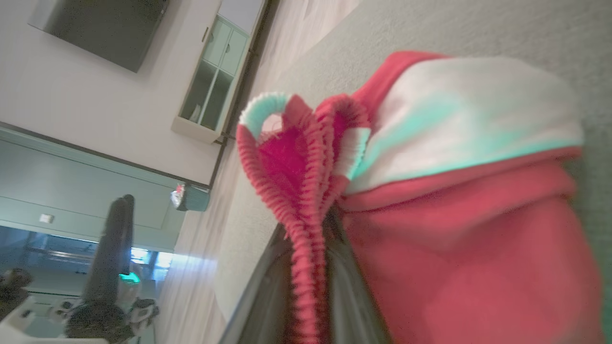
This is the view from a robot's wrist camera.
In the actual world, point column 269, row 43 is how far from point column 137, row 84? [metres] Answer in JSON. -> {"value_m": 1.21}
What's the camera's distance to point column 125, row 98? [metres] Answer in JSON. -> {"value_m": 1.92}
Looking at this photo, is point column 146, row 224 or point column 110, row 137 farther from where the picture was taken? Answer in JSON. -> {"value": "point column 146, row 224"}
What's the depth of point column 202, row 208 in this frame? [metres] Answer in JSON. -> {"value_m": 2.10}
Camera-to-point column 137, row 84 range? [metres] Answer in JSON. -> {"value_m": 1.97}
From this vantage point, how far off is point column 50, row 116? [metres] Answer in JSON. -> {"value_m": 1.68}
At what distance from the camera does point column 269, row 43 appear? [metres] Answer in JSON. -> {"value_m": 2.17}
